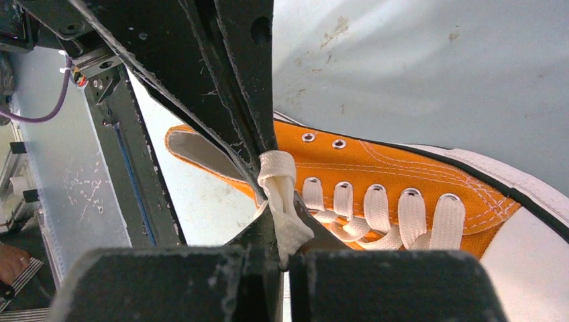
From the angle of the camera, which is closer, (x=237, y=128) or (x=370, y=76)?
(x=237, y=128)

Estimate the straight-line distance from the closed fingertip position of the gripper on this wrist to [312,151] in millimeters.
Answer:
36

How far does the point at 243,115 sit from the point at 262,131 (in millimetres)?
11

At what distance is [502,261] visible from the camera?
0.399ft

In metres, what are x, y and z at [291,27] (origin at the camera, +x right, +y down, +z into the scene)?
(0.003, -0.103, 0.221)

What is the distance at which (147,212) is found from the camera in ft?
1.248

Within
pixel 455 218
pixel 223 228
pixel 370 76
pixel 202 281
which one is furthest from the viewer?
pixel 223 228

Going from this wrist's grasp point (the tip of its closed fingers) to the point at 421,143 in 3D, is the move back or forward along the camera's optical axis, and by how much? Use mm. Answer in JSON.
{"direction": "forward", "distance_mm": 27}

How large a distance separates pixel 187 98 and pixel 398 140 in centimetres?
14.0

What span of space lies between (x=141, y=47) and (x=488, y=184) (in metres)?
0.146

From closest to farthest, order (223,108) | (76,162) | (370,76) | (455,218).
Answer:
(223,108) → (455,218) → (370,76) → (76,162)

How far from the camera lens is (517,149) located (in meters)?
0.150

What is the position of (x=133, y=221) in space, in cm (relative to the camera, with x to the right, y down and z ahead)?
(-21.6, 8.4, 40.3)

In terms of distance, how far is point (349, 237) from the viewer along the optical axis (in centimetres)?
15.1

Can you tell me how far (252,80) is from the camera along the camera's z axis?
9.6 centimetres

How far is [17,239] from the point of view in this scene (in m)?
0.824

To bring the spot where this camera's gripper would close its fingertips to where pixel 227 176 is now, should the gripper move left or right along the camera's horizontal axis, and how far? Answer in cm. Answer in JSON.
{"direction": "left", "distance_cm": 3.9}

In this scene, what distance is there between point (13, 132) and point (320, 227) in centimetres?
95.9

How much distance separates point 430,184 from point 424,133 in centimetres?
4.8

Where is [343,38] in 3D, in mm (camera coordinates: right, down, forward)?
(39, -84, 197)

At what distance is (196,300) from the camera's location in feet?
0.100

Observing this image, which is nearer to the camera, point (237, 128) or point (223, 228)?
point (237, 128)

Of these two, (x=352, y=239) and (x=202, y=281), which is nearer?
(x=202, y=281)

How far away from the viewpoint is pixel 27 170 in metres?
0.697

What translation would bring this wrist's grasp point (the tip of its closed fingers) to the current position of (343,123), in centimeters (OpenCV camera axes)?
(4.1, -4.5, 5.6)

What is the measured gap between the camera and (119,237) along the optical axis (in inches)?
17.21

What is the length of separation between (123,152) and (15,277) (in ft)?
2.221
